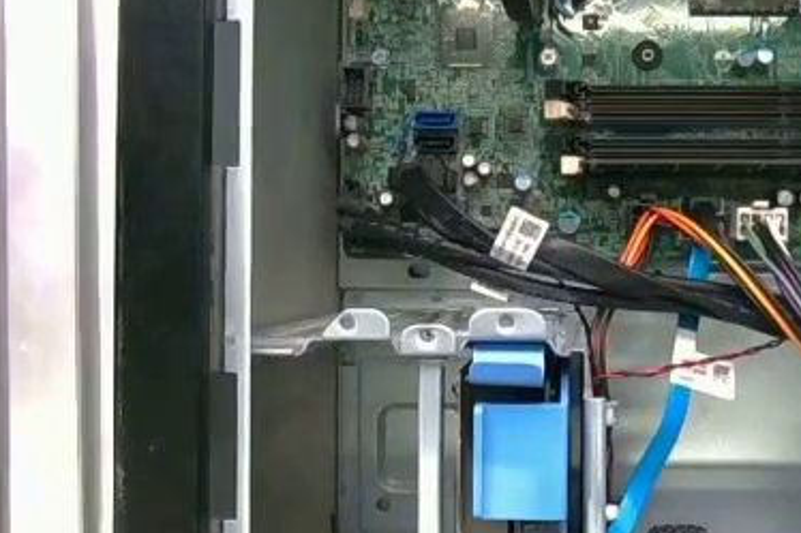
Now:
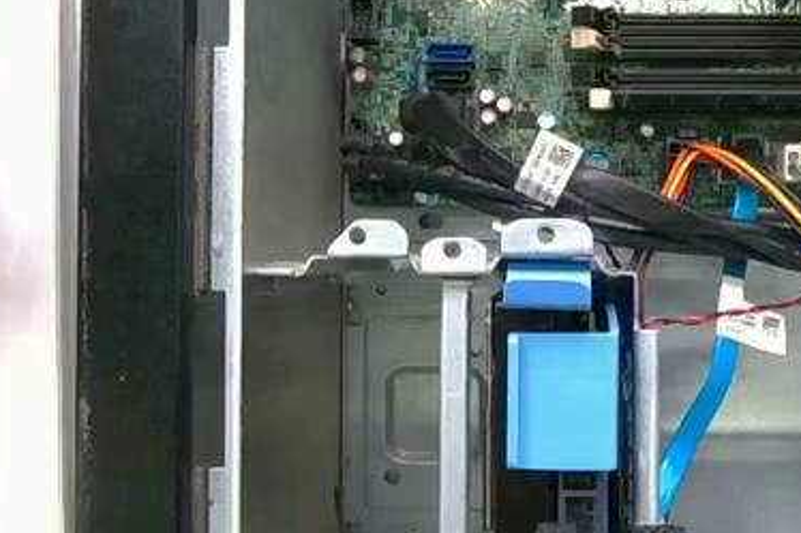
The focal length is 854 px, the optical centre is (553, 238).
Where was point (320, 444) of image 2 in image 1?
[317, 476]
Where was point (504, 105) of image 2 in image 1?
[484, 169]
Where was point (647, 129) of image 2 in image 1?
[614, 190]
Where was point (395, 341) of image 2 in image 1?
[386, 379]
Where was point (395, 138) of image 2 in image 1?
[385, 198]
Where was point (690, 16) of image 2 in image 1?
[654, 86]
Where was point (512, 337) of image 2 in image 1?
[478, 407]
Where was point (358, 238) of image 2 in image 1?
[348, 324]
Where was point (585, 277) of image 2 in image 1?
[540, 358]
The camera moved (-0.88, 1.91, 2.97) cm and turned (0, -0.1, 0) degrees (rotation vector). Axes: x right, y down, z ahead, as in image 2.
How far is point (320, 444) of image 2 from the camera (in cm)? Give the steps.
Same point in image 1: (317, 476)
Lens distortion: small
Without the rotation = (317, 476) rotated by (0, 0.1, 0) degrees = (319, 476)
Disparity in y = 476 - 444 = 32 px
Pixels from centre = 476 - 238 = 238 px
Depth = (focal length · move down - pixels from centre · move ahead) / disparity = (854 · 1.91 - 238 · 2.97) / 32 = (1631.14 - 706.86) / 32 = 924.28 / 32 = 28.9 cm
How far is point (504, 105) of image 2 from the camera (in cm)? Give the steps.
Same point in image 1: (484, 169)
Lens distortion: small
Without the rotation = (484, 169) rotated by (0, 0.1, 0) degrees = (486, 169)
Disparity in y = 169 - 105 = 64 px
Pixels from centre = 169 - 238 = -69 px
Depth = (focal length · move down - pixels from centre · move ahead) / disparity = (854 · 1.91 - (-69) · 2.97) / 64 = (1631.14 - (-204.93)) / 64 = 1836.07 / 64 = 28.7 cm
